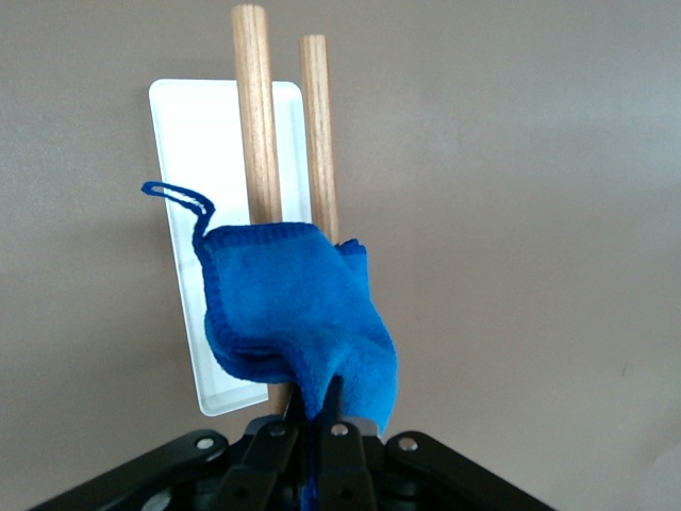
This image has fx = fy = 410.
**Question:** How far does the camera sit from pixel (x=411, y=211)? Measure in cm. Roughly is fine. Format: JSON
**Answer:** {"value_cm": 38}

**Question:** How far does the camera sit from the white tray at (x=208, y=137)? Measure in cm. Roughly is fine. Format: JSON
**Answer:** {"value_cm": 29}

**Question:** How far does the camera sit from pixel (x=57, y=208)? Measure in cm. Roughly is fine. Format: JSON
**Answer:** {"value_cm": 26}

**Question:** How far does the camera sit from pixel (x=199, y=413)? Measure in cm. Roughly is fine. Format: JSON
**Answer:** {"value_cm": 32}

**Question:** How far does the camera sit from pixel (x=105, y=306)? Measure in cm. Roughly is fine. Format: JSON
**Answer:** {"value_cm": 28}

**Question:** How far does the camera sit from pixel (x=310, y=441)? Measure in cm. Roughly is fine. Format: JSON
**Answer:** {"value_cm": 13}

